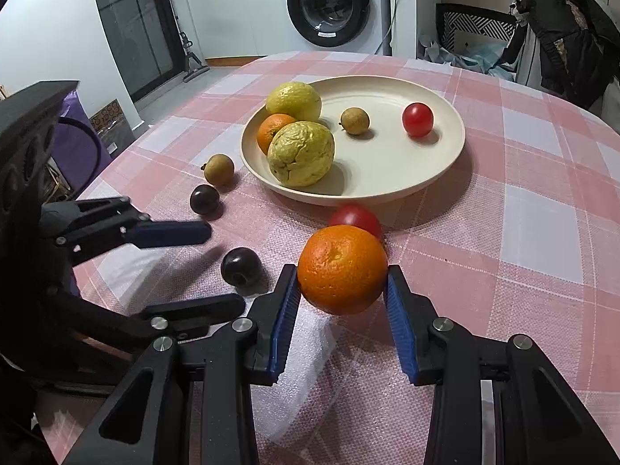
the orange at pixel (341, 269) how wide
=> 38 mm
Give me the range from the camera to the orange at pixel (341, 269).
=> 107 mm
